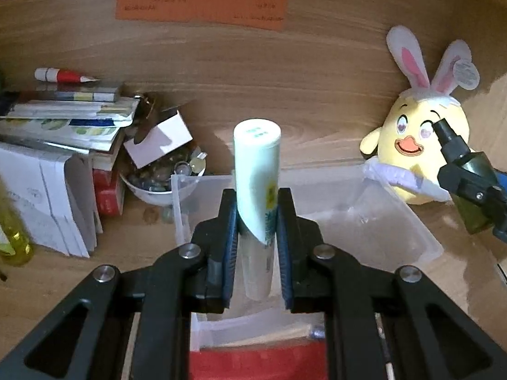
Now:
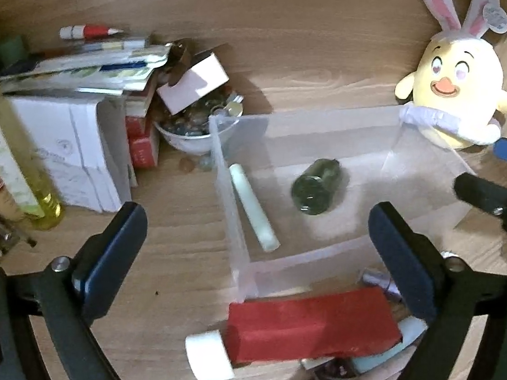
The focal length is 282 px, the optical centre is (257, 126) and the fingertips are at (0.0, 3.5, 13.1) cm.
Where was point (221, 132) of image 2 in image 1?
[182, 190]
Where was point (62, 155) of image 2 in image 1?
[32, 202]
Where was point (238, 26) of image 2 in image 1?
[207, 81]
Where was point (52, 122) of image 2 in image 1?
[24, 172]
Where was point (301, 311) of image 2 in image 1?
[254, 360]
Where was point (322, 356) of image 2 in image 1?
out of view
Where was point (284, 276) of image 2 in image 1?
[236, 331]
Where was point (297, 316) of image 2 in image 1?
[250, 365]
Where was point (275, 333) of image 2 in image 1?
out of view
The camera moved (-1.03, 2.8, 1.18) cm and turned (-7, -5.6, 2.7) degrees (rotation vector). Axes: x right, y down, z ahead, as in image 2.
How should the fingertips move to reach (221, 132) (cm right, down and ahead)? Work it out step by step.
Match in image 1: (182, 190)
Lens distortion: too large to triangulate
Depth ~ 28.5 cm
Right of the camera = (x - centre x) * depth / focal length = (221 - 257) * 28.5 / 282 = -3.6 cm
Down from the camera = (y - centre y) * depth / focal length = (132 - 126) * 28.5 / 282 = 0.6 cm
From the fingertips = (right, down, depth) - fingertips = (-3.6, 0.6, 28.5) - (0.0, 3.5, 13.1) = (-3.6, -2.9, 15.4) cm
Would closing now pinch that exact spot? no
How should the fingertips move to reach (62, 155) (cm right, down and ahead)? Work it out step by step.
Match in image 1: (32, 202)
Lens distortion: too large to triangulate
Depth ~ 21.0 cm
Right of the camera ~ -17.7 cm
Down from the camera ~ 2.7 cm
From the fingertips = (right, down, depth) - fingertips = (-17.7, 2.7, 21.0) - (0.0, 3.5, 13.1) = (-17.7, -0.8, 7.9) cm
Would closing now pinch that exact spot? no
